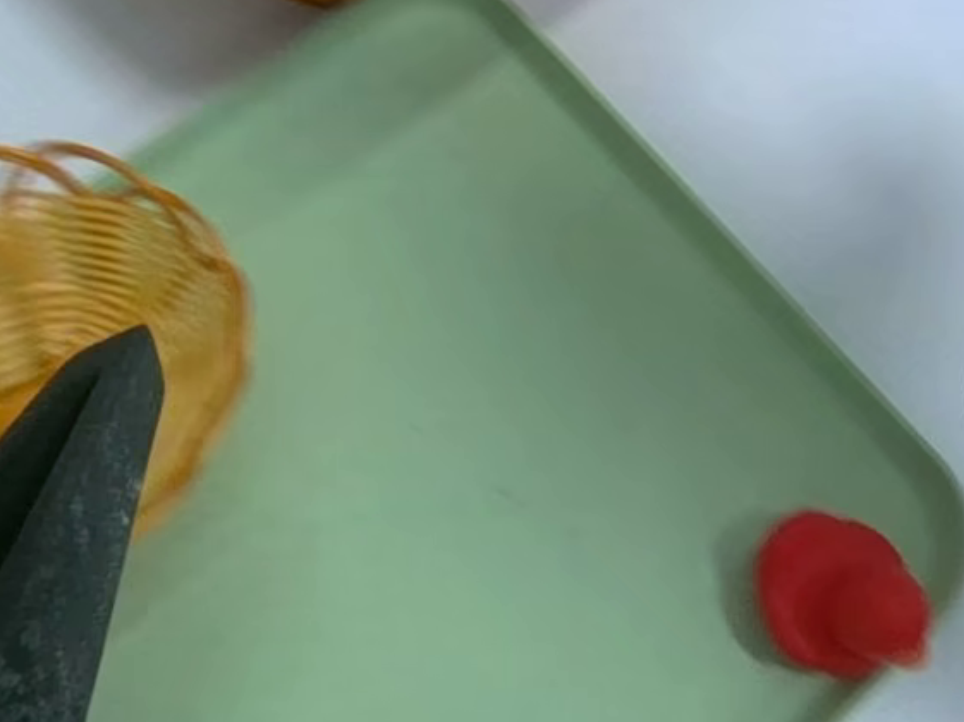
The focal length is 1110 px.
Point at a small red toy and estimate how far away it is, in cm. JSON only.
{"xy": [841, 593], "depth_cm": 30.8}
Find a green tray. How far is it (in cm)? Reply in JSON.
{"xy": [451, 714], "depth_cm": 31.9}
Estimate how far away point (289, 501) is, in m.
0.331
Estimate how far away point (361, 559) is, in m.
0.329
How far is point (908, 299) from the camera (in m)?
0.370
